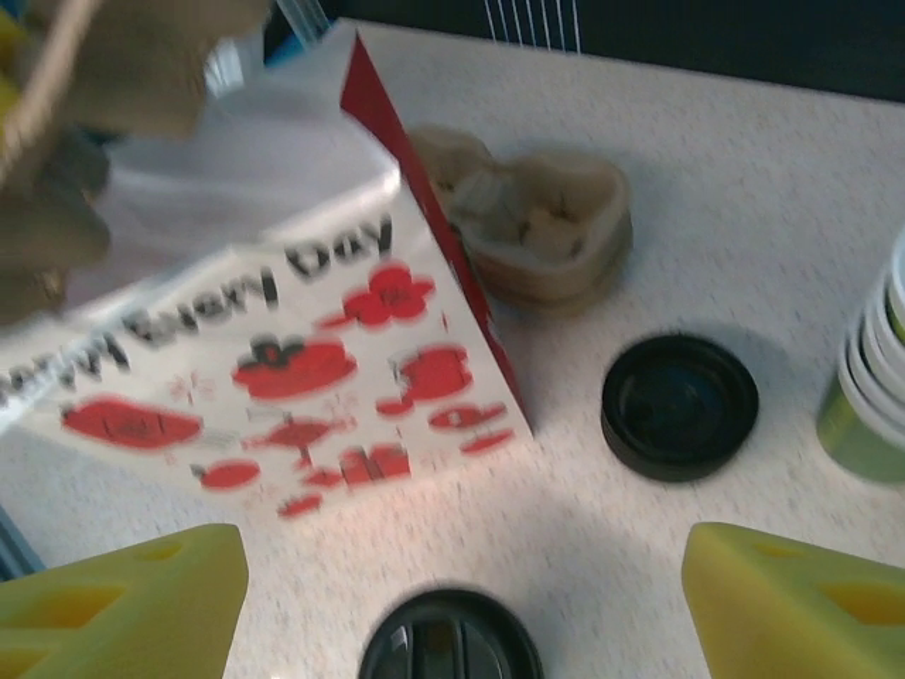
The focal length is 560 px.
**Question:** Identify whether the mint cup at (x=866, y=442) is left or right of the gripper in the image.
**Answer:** Right

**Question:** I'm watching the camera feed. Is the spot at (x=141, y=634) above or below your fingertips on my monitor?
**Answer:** Below

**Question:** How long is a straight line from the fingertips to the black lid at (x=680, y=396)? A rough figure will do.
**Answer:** 293 millimetres

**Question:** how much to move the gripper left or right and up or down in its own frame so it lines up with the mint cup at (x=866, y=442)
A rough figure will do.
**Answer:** 207 millimetres right, 95 millimetres down

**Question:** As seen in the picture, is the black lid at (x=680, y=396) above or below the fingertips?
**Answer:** Above

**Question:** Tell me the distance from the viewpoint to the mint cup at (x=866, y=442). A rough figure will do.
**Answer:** 279 millimetres

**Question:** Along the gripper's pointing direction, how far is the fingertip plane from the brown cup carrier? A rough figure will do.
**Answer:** 357 millimetres

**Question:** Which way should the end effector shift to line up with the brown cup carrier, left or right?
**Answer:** Right

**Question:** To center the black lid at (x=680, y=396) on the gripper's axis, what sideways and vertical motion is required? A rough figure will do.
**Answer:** 141 millimetres right, 112 millimetres down

